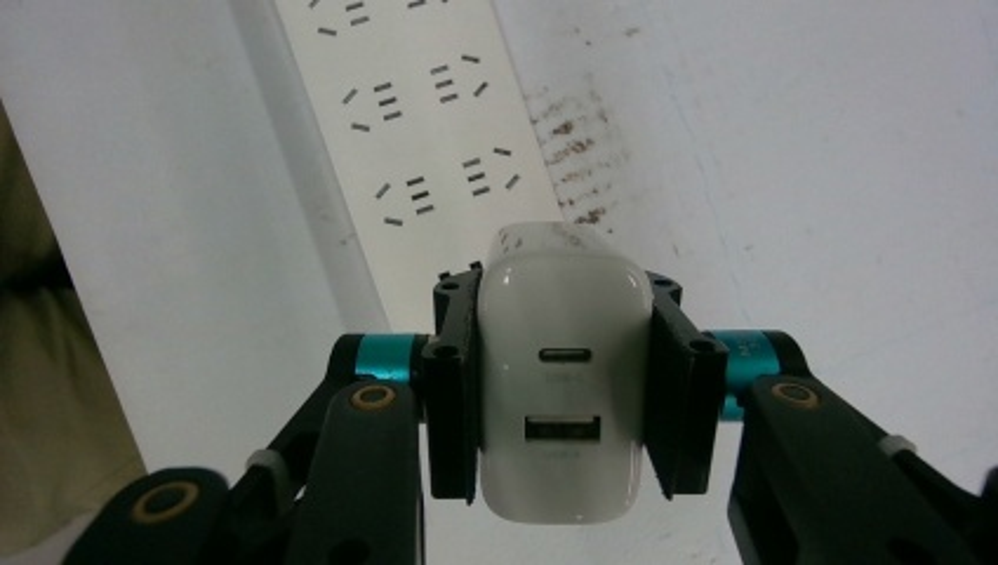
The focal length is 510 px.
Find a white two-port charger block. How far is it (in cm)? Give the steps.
Location: (563, 293)
Edge pixels: (483, 373), (643, 373)
Size in the image = 643 - 483 = 160 px
Physical size ~ 2.8 cm
Distance from the camera = focal length * physical size / size in the image = 510 * 2.8 / 160 = 8.9 cm
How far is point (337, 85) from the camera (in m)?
0.214
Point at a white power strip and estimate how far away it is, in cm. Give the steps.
Location: (403, 60)
Edge pixels: (335, 171), (523, 104)
Size in the image = sqrt((523 - 335)**2 + (171 - 104)**2) = 200 px
Physical size ~ 8.5 cm
Distance from the camera = focal length * physical size / size in the image = 510 * 8.5 / 200 = 21.7 cm
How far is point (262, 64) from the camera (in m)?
0.238
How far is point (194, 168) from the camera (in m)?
0.236
